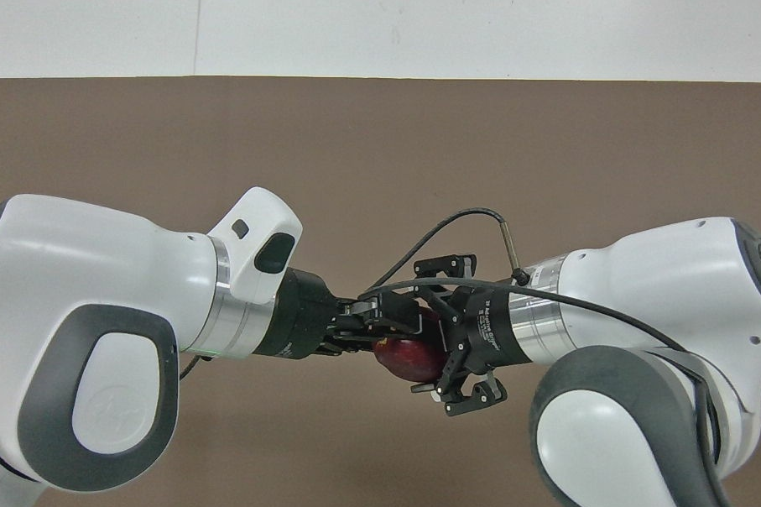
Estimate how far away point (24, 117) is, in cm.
92.5
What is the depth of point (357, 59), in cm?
93.6
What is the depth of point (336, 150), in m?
0.914
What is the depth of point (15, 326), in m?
0.325
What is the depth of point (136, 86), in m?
0.930
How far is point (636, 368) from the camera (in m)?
0.313
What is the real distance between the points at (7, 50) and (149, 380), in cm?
91.3
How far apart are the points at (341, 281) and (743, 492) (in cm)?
67.9
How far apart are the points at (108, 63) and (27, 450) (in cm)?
83.2
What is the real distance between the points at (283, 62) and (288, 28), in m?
0.059
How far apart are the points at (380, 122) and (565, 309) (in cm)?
61.0
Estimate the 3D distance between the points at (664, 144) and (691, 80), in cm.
12.0
